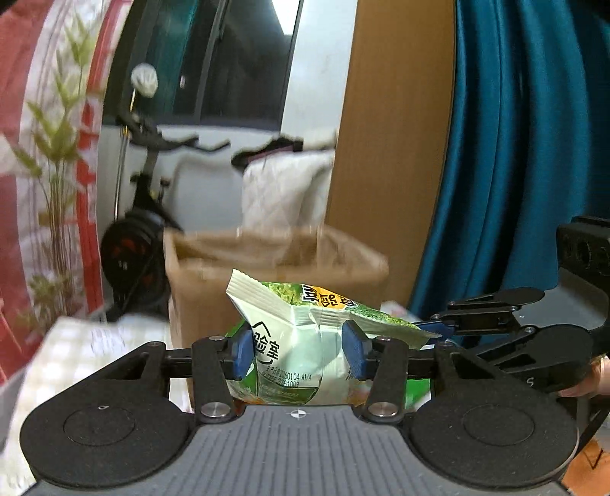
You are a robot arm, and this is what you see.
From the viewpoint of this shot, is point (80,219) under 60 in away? Yes
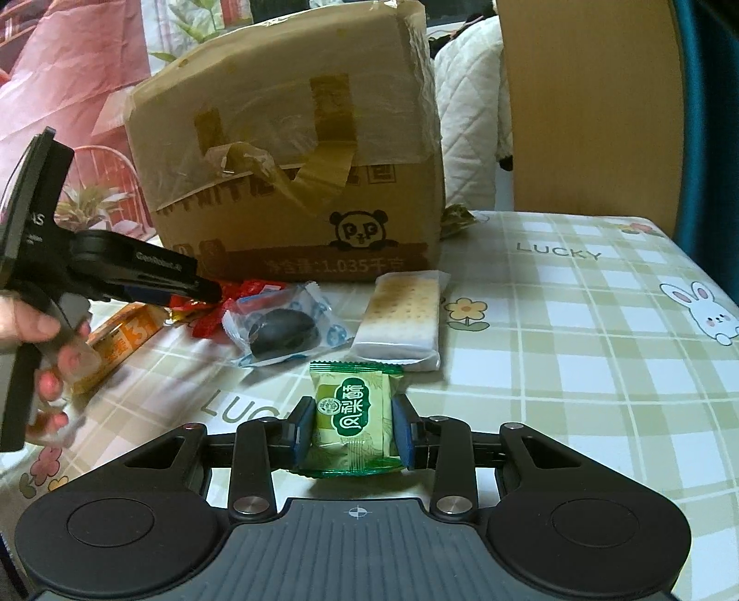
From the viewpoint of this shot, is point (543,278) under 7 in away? No
